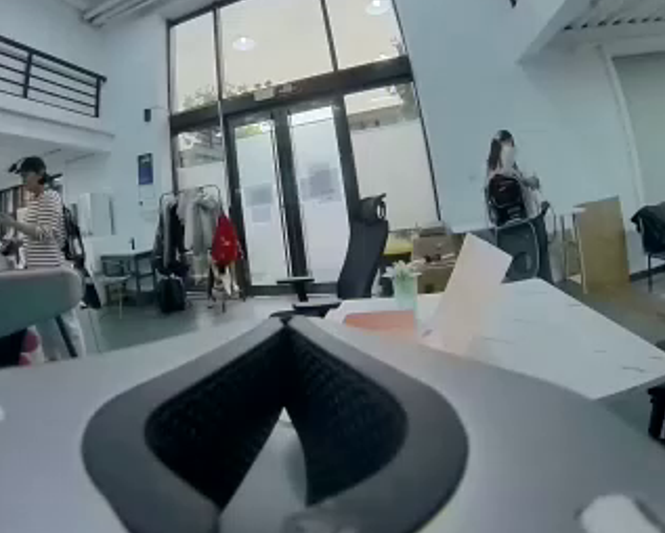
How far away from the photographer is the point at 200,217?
3.401 m

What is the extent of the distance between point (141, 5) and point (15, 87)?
2170 millimetres

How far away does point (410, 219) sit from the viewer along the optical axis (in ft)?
11.547

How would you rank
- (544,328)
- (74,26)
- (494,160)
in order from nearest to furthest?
(544,328) → (494,160) → (74,26)

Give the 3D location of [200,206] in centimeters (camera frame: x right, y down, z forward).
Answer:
(-151.7, -63.5, 340.3)

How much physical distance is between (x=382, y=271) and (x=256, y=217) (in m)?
1.654

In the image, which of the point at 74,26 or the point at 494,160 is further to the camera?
the point at 74,26

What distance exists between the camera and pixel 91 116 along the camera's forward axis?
3408 millimetres

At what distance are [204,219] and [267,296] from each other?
1236 mm

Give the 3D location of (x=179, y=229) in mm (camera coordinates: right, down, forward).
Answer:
(-1867, -376, 3610)

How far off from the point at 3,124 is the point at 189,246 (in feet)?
8.699

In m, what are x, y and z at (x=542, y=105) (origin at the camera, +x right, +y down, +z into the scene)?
(2.236, -1.474, 2.729)

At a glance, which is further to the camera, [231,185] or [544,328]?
[231,185]

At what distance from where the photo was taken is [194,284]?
400.7 cm

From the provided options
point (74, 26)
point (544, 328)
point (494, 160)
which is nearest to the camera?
point (544, 328)

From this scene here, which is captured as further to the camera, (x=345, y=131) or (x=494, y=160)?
(x=345, y=131)

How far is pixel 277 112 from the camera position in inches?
138.91

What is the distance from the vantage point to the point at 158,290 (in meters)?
3.519

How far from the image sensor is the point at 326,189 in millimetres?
3640

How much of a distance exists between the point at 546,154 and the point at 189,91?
450.3 centimetres

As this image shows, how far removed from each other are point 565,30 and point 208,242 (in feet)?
15.282

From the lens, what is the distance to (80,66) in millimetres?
3081

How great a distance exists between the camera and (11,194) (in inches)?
178.00
